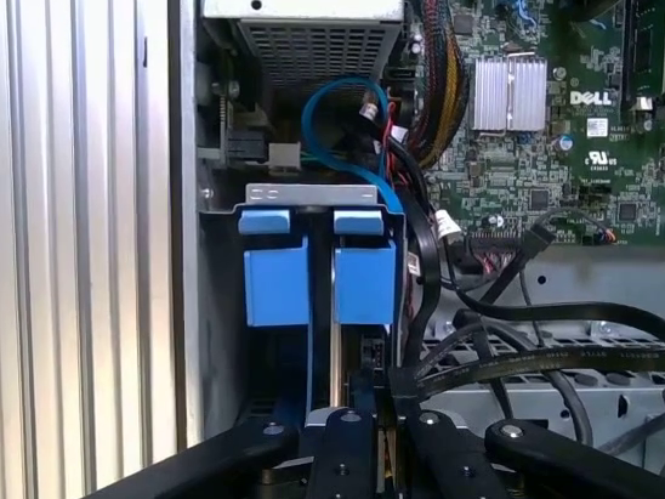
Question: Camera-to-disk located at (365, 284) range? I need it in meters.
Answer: It's roughly 0.163 metres from the lens.

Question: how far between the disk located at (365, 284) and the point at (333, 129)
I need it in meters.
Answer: They're about 0.105 metres apart.

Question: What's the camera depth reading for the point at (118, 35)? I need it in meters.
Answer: 0.304 metres.

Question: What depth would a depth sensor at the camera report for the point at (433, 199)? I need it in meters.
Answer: Estimated at 0.297 metres.

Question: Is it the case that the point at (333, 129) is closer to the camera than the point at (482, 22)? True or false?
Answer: true

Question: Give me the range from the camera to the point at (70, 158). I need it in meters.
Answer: It's 0.308 metres away.

